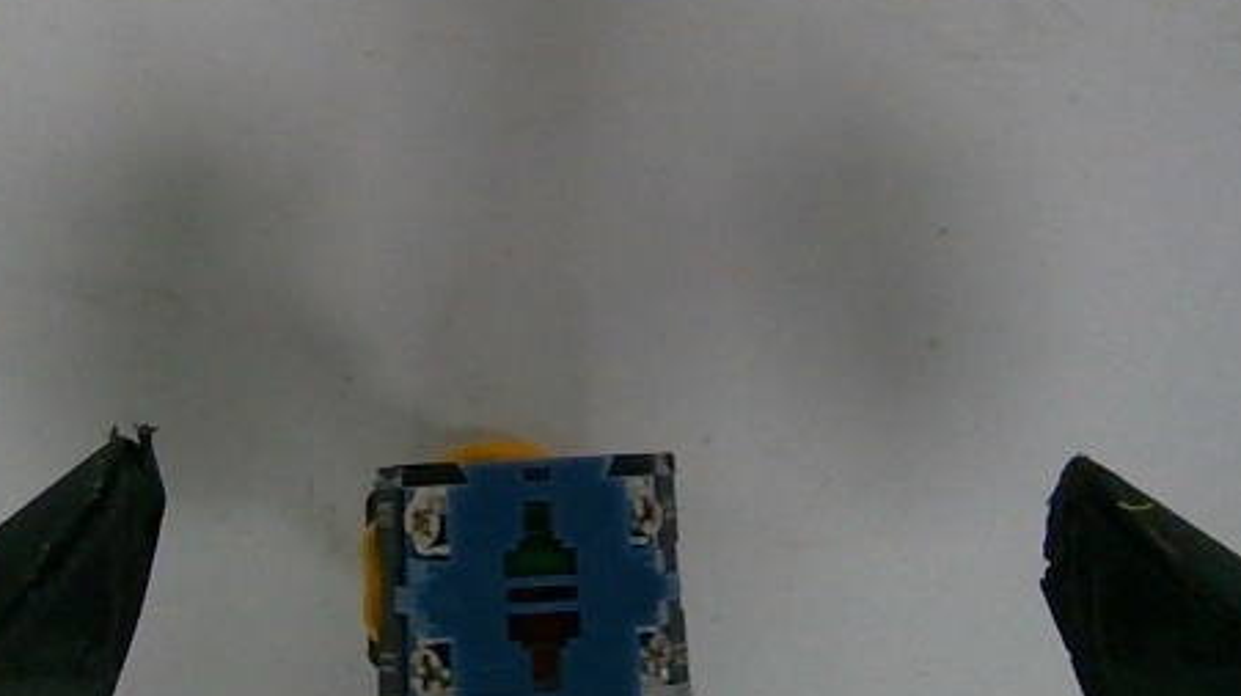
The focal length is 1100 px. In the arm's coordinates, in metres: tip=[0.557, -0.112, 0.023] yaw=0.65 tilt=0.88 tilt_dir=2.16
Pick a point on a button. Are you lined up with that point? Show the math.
Button: at (540, 601)
Going straight down, the gripper lands at: (552, 477)
Error right in the image ≈ -0.001 m
Error up in the image ≈ -0.013 m
Image right, in the arm's axes = (cos(yaw), sin(yaw)) = (cos(0.65), sin(0.65)) = (0.796, 0.605)
Image up, in the arm's axes = (-sin(yaw), cos(yaw)) = (-0.605, 0.796)
Move = error right · image right + error up · image up = -0.001 · (0.796, 0.605) + (-0.013) · (-0.605, 0.796) = (0.007, -0.011) m
New position = tip + move = (0.557, -0.112) + (0.007, -0.011) = (0.564, -0.123) m
Length of the move = √(0.007² + (-0.011)²) = 0.013 m
Lined up (within 0.02 m)? 0.013 < 0.02, so yes
